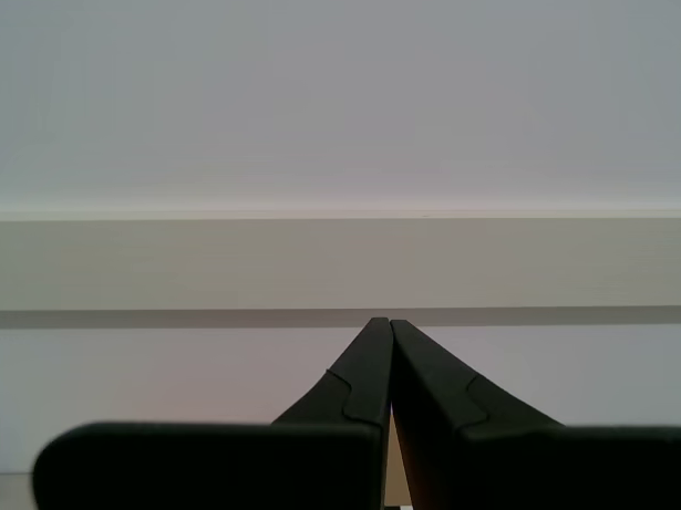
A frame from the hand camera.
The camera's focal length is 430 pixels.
pixel column 150, row 85 further from lens than pixel column 398, row 426
Return a boolean. true
pixel column 253, row 416 further from lens than pixel column 339, row 385
Return a boolean. true
In this picture, how far from the camera is pixel column 379, row 143? (in centimetres) Roughly is fine. 45 centimeters
Pixel column 71, row 196 closer than 100 centimeters to the lens? Return a boolean. true
